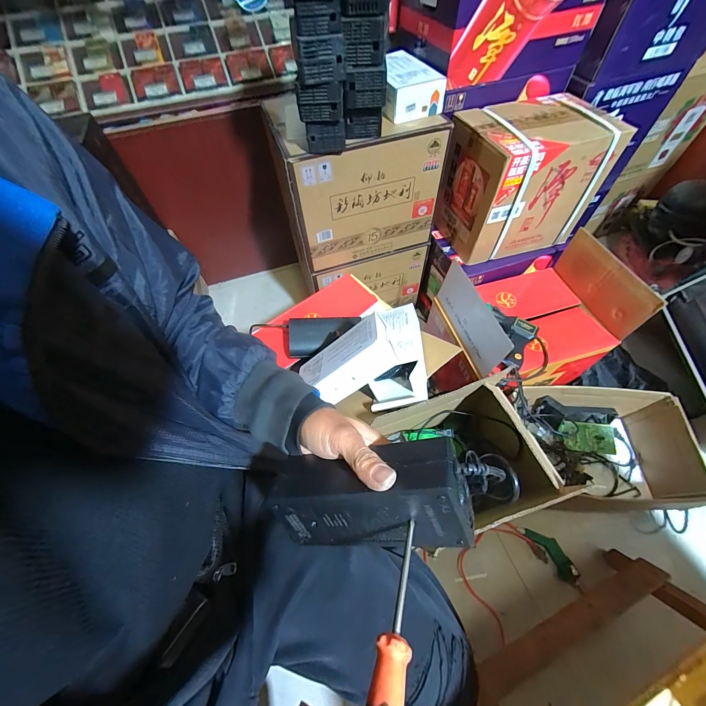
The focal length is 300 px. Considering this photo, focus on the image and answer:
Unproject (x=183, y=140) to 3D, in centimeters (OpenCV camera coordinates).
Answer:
(-49.1, -61.5, 86.7)

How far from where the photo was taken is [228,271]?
126.2 cm

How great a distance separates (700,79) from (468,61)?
77.0cm

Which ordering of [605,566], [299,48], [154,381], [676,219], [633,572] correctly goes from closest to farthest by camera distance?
[154,381]
[299,48]
[633,572]
[605,566]
[676,219]

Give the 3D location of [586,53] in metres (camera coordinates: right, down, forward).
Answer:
(0.539, -0.692, 0.694)

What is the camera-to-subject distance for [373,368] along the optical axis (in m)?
0.589

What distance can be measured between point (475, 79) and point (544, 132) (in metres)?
0.201

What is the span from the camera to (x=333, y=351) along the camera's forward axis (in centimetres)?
64.0

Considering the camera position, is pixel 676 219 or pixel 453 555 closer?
pixel 453 555

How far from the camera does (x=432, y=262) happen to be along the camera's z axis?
3.176 ft

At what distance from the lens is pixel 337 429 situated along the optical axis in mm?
271

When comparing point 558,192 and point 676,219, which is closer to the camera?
point 558,192

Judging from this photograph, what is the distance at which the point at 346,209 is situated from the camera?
0.753 metres

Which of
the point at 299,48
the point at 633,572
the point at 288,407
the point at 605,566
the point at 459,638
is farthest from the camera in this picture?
the point at 605,566

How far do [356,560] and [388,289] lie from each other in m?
0.823

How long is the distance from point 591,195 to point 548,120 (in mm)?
216

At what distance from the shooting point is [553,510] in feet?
2.645

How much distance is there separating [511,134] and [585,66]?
0.288 metres

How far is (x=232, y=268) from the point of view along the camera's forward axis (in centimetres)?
125.4

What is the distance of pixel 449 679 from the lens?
32.8cm

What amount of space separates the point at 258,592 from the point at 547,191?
949 millimetres

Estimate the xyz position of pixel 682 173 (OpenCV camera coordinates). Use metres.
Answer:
(1.251, -0.682, 1.138)

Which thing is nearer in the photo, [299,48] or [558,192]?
[299,48]
